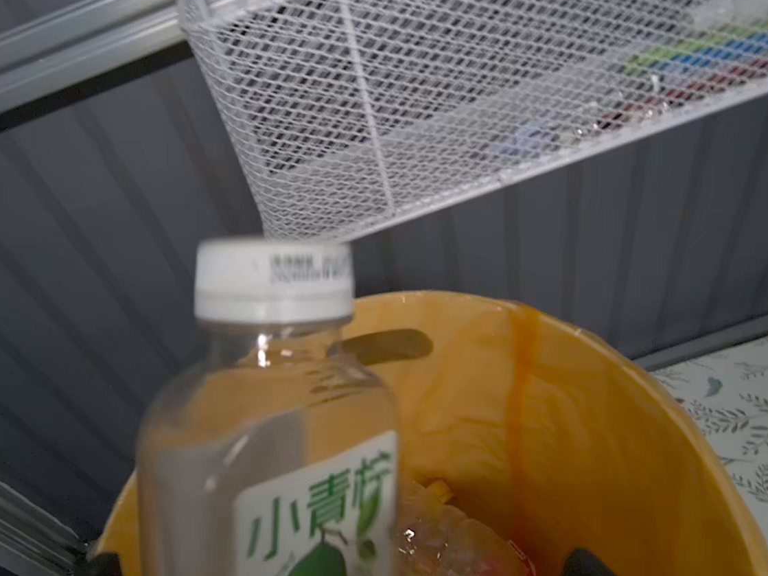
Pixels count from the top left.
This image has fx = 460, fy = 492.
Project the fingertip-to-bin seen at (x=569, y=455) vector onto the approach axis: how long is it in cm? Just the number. 13.9
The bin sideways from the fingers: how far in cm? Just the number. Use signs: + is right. 13.2
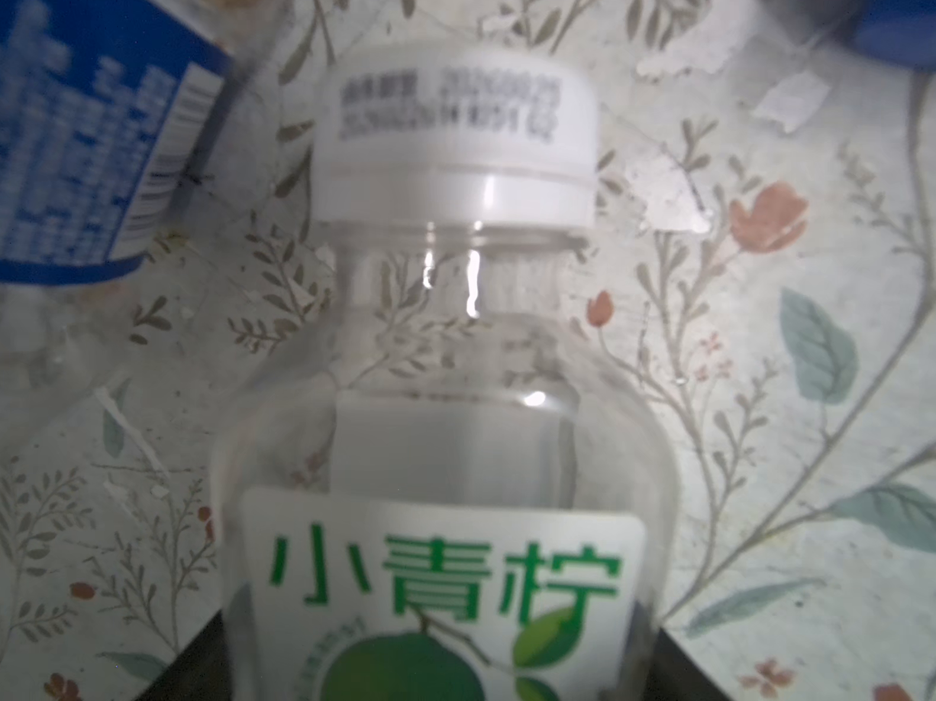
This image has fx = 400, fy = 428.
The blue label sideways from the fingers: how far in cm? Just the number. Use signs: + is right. -4.7
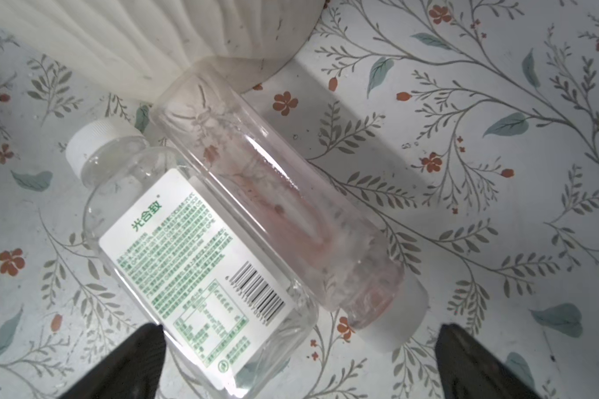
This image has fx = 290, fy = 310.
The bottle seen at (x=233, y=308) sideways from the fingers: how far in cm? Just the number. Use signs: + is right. -3.5
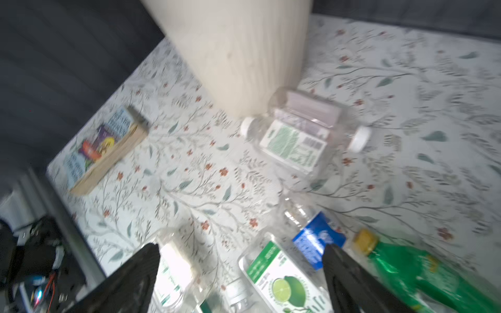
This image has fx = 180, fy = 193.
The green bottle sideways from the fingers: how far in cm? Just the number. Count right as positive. 19.2
